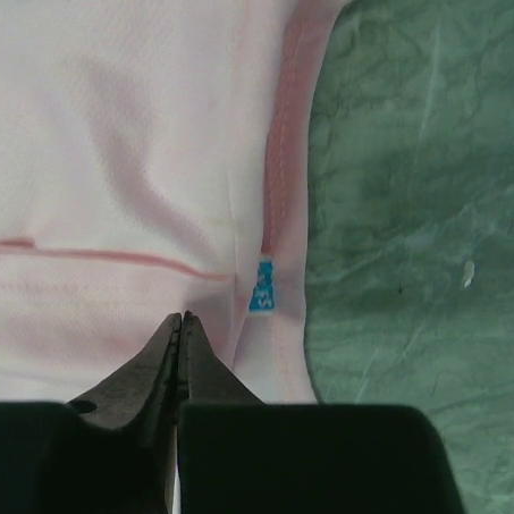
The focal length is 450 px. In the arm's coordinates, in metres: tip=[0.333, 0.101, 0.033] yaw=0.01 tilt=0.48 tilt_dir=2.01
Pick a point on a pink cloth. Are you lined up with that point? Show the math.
Pink cloth: pixel (59, 175)
Going straight down, the gripper lands at: (195, 299)
Offset right in the image ≈ -0.037 m
Offset up in the image ≈ 0.049 m
Image right, in the arm's axes = (cos(yaw), sin(yaw)) = (cos(0.01), sin(0.01)) = (1.000, 0.010)
Image up, in the arm's axes = (-sin(yaw), cos(yaw)) = (-0.010, 1.000)
Move = offset right * image right + offset up * image up = -0.037 * (1.000, 0.010) + 0.049 * (-0.010, 1.000) = (-0.037, 0.049) m
Goal = tip + move = (0.333, 0.101) + (-0.037, 0.049) = (0.296, 0.150) m
Length of the move = sqrt((-0.037)^2 + 0.049^2) = 0.061 m
Lined up (within 0.02 m)? 0.061 >= 0.02, so no
